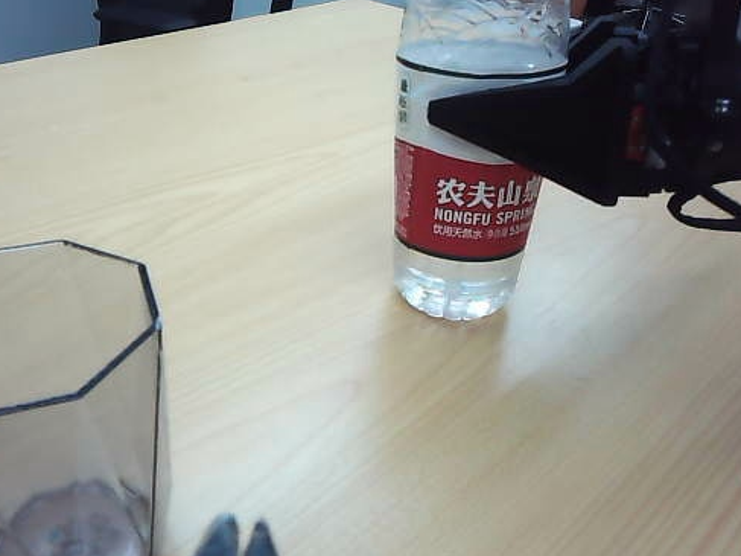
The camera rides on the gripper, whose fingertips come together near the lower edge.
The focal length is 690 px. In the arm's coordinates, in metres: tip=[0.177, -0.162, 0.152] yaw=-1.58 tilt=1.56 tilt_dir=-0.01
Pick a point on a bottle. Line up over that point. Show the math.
Bottle: at (484, 25)
Spot straight below the gripper: below the picture
Error right in the picture: about 0.077 m
Error up in the picture: about 0.221 m
Picture right, in the arm's axes = (cos(yaw), sin(yaw)) = (cos(-1.58), sin(-1.58)) = (-0.009, -1.000)
Picture up, in the arm's axes = (-sin(yaw), cos(yaw)) = (1.000, -0.009)
Move = error right * picture right + error up * picture up = 0.077 * (-0.009, -1.000) + 0.221 * (1.000, -0.009) = (0.220, -0.079) m
Target = tip + move = (0.177, -0.162) + (0.220, -0.079) = (0.397, -0.241) m
Distance to move = sqrt(0.220^2 + (-0.079)^2) = 0.234 m
Lined up before moving (within 0.02 m)? 0.234 >= 0.02, so no
